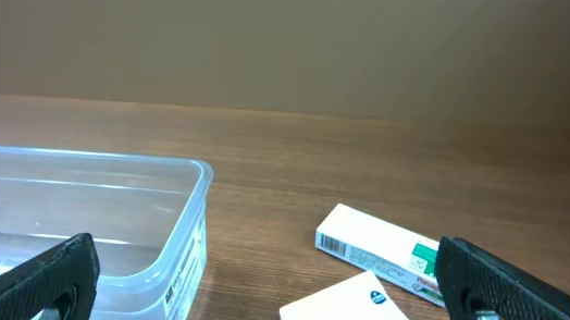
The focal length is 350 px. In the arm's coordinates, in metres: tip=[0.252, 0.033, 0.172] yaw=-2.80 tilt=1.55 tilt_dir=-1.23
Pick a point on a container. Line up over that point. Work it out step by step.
Container: at (20, 196)
Going straight down, the gripper lands: below the image
Offset right in the image ≈ -0.241 m
Offset up in the image ≈ 0.197 m
Image right, in the arm's axes = (cos(yaw), sin(yaw)) = (cos(-2.80), sin(-2.80)) = (-0.942, -0.335)
Image up, in the arm's axes = (-sin(yaw), cos(yaw)) = (0.335, -0.942)
Move = offset right × image right + offset up × image up = -0.241 × (-0.942, -0.335) + 0.197 × (0.335, -0.942) = (0.293, -0.105) m
Goal = tip + move = (0.252, 0.033) + (0.293, -0.105) = (0.545, -0.072) m
Distance to move = √(0.293² + (-0.105)²) = 0.311 m
Lined up before moving (within 0.02 m)? 0.311 ≥ 0.02, so no
